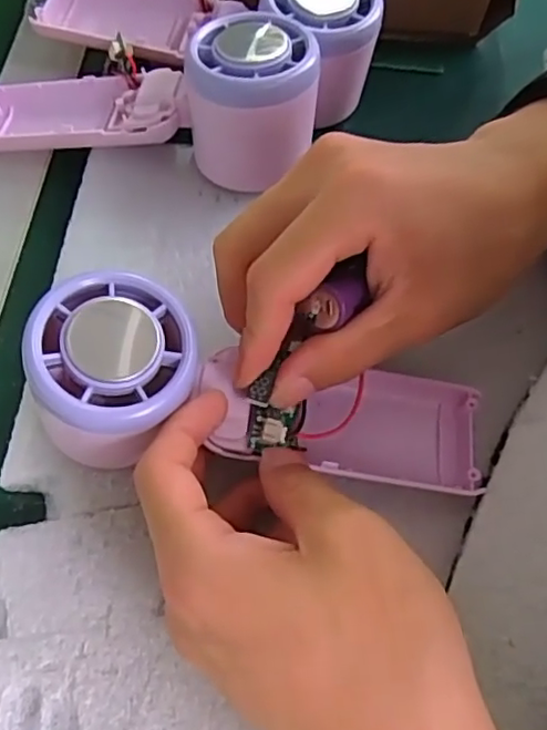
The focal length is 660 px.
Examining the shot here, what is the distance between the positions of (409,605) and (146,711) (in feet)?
0.339

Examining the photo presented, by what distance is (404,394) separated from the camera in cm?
26.1

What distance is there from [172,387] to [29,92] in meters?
0.205

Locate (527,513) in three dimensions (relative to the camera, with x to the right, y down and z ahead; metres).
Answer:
(0.089, 0.053, 0.239)

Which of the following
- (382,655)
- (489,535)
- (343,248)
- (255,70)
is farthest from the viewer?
(255,70)

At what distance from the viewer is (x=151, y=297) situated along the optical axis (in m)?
0.223

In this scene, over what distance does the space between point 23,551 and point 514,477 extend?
17.8 cm

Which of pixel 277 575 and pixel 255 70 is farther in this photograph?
pixel 255 70

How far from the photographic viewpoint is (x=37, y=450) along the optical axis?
247mm

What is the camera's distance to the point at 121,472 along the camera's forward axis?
0.808 ft

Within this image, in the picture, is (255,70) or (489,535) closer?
(489,535)

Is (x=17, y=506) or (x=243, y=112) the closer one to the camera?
(x=17, y=506)

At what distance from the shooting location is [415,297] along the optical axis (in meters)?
0.218

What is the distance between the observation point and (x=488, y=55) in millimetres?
379

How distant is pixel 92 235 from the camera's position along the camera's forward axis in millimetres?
294

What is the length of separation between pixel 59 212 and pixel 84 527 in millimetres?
152

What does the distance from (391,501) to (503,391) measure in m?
0.071

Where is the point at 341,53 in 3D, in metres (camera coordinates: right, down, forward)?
(0.030, -0.140, 0.307)

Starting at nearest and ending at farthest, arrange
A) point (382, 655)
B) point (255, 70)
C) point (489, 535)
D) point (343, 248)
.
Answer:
point (382, 655), point (343, 248), point (489, 535), point (255, 70)

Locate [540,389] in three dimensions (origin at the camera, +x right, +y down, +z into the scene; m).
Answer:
(0.101, 0.010, 0.258)

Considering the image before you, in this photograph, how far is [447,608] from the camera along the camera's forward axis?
0.558ft

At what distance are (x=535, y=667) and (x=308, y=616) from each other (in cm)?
10.8

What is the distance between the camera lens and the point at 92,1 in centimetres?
34.8
